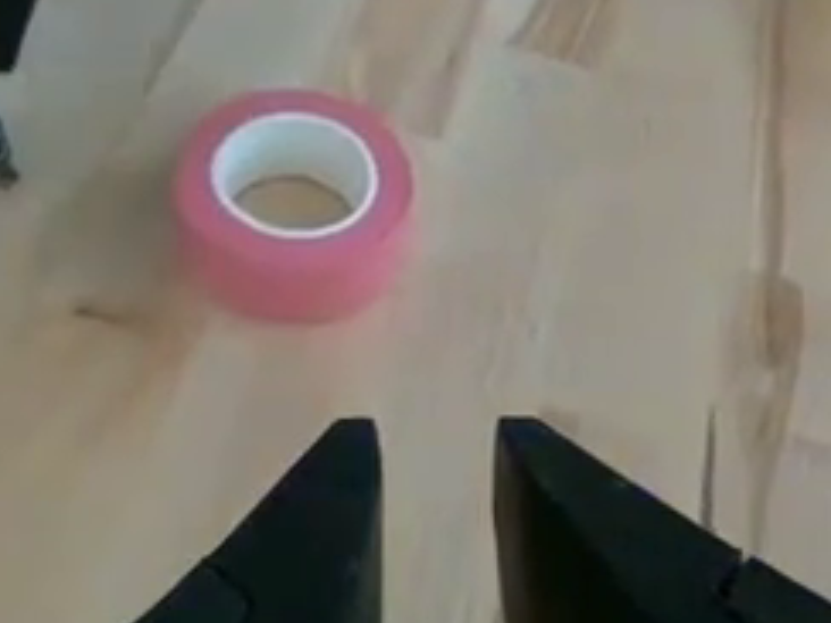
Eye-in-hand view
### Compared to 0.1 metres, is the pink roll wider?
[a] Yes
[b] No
[b]

